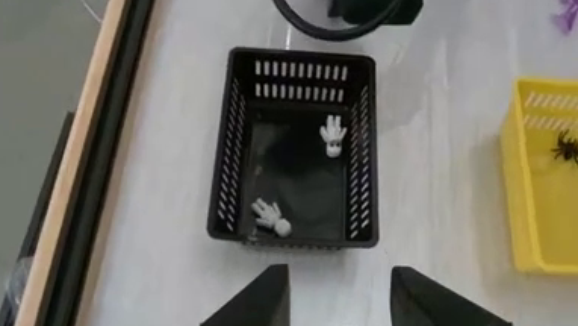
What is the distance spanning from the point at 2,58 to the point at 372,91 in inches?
59.90

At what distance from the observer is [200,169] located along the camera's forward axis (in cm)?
40.0

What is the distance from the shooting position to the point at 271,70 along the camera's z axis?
15.70 inches

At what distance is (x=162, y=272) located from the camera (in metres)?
0.36

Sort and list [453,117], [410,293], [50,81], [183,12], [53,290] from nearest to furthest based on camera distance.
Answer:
1. [410,293]
2. [53,290]
3. [453,117]
4. [183,12]
5. [50,81]

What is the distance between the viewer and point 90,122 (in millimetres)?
402

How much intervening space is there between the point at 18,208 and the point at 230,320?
142.3cm

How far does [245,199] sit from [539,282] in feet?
0.76

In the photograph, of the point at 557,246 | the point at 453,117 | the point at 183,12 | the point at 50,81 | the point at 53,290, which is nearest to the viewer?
the point at 53,290

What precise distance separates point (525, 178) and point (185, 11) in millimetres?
334

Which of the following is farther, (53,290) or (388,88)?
(388,88)

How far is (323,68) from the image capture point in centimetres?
39.5

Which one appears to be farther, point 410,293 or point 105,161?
point 105,161

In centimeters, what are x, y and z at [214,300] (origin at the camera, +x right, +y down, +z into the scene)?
(-5.4, 10.0, 35.1)

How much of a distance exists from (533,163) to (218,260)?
26.9 centimetres

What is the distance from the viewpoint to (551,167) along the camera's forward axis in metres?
0.40

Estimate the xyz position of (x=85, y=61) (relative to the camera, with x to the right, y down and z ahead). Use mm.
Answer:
(-623, -308, 1537)

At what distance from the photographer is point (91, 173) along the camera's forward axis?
0.39m

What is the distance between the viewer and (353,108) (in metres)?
0.41

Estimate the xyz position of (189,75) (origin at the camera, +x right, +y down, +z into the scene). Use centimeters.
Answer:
(-8.7, -7.7, 44.3)

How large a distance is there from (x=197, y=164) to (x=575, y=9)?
38.8 cm

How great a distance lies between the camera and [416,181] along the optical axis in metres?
0.40
